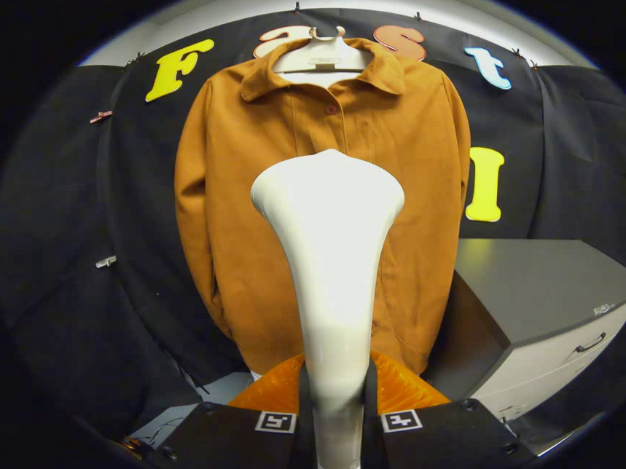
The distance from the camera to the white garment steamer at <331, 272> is 10.7 cm.
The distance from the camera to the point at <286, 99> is 26.9 cm.
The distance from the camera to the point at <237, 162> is 29.4 cm.
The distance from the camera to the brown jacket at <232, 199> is 30.4 cm.
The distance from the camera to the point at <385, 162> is 28.1 cm.
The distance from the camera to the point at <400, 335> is 32.2 cm.
